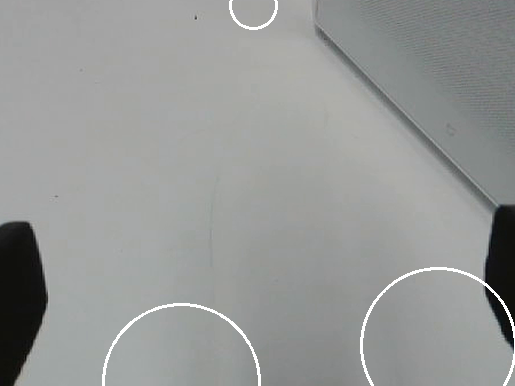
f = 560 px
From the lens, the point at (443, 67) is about 15.5 in away.
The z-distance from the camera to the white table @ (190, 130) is 18.2 in.
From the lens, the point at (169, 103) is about 18.9 in away.
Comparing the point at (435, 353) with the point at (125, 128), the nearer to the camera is the point at (435, 353).
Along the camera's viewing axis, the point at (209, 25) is 21.1 in out.
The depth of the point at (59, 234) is 16.0 in.
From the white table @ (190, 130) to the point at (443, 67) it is 8.0 in.
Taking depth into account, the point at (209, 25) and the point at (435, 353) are 13.8 in apart.
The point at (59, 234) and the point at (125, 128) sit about 4.1 in from each other.
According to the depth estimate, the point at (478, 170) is 16.2 in from the camera.
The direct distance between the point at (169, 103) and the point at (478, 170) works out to 10.0 in.
